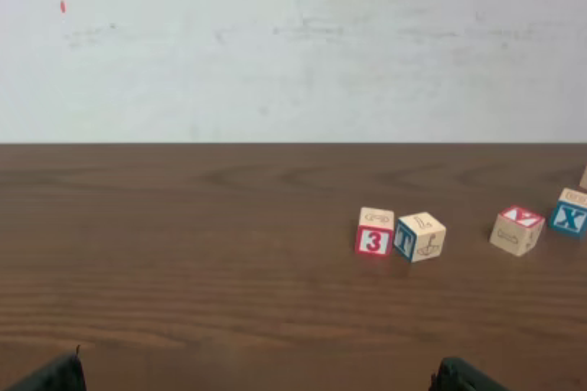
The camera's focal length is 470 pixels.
how far apart the end whitish-topped wooden letter cube at (x=377, y=220) and the block at (x=418, y=228)
A: 20 mm
B: 35 mm
C: 111 mm
D: 62 mm
B: 35 mm
I need the width of the end whitish-topped wooden letter cube at (x=377, y=220).
A: 17 mm
B: 30 mm
B: 30 mm
Before I do anything, I need to know how wide the block at (x=418, y=228) is.
A: 40 mm
B: 13 mm
C: 23 mm
D: 8 mm
A: 40 mm
